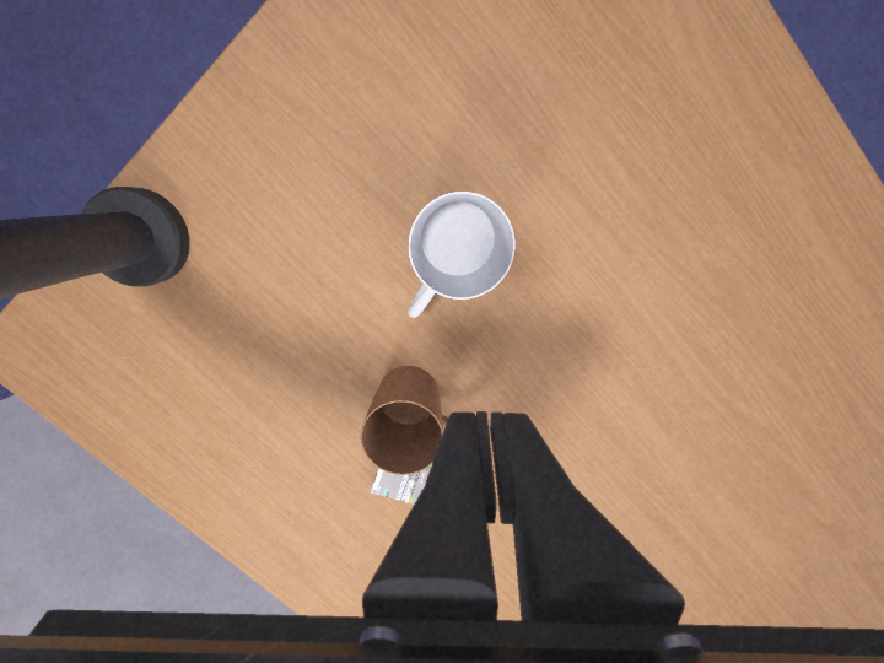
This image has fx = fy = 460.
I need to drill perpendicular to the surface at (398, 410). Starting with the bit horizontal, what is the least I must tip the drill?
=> 90°.
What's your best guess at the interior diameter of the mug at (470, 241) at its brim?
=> 8.1 cm.
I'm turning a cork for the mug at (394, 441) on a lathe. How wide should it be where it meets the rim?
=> 6.8 cm.
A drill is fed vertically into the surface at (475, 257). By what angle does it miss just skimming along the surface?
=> 90°.
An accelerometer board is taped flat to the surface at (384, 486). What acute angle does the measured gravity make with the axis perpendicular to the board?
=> 0°.
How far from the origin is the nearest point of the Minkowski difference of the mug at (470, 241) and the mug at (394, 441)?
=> 6.1 cm.
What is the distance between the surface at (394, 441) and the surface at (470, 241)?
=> 20.6 cm.
